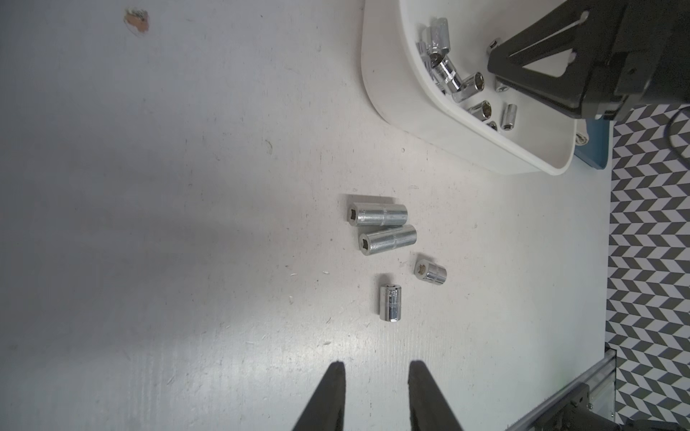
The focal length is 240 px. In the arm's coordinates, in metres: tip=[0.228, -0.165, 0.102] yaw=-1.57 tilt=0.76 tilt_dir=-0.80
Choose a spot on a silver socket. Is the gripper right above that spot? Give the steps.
Silver socket: pixel (391, 238)
Spot straight below the gripper: (291, 309)
Gap right in the image ≈ 0.074 m
Gap up in the image ≈ 0.044 m
Image right, in the arm's axes = (cos(yaw), sin(yaw)) = (cos(-1.57), sin(-1.57)) = (0.001, -1.000)
Image up, in the arm's axes = (-sin(yaw), cos(yaw)) = (1.000, 0.001)
Move = gap right × image right + gap up × image up = 0.074 × (0.001, -1.000) + 0.044 × (1.000, 0.001) = (0.044, -0.074) m
New position = tip + move = (0.228, -0.165) + (0.044, -0.074) = (0.272, -0.239) m
Length of the move = √(0.044² + (-0.074)²) = 0.086 m
Lined up (within 0.02 m)? 0.086 ≥ 0.02, so no
